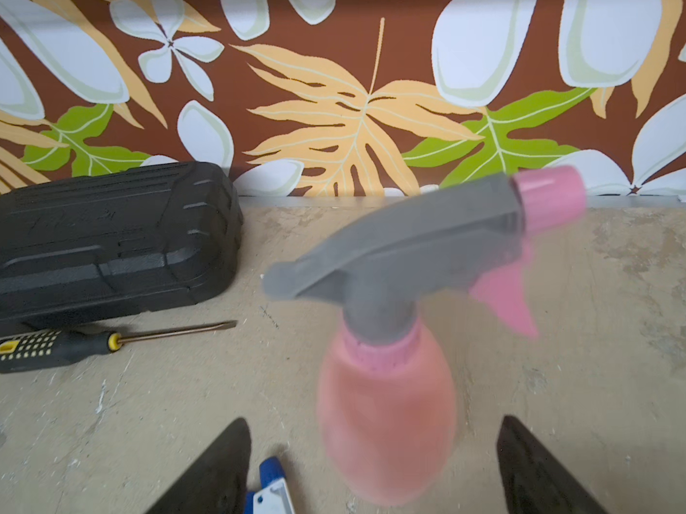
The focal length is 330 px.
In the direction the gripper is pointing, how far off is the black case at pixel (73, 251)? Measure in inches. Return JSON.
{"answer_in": 7.0}
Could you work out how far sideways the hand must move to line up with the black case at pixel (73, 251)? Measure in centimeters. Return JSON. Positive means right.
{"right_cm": -25.0}
